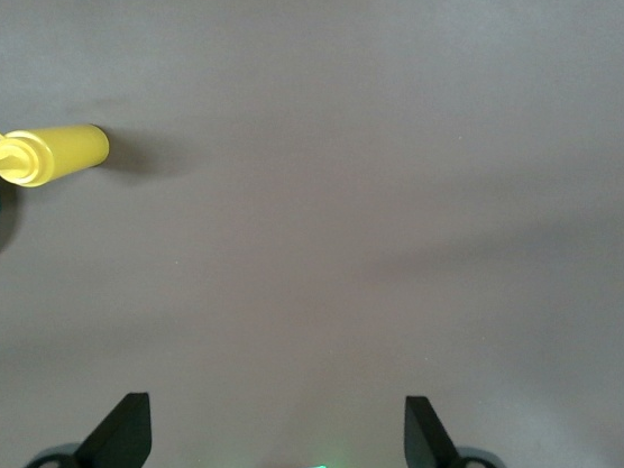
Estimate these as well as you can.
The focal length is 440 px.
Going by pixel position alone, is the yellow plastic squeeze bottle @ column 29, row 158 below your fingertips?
no
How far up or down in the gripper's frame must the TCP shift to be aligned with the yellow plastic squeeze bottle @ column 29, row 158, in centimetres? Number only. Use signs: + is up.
11.0
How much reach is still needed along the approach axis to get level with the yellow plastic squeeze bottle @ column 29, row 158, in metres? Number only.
0.210
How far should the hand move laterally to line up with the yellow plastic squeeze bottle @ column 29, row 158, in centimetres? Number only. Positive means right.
-22.1
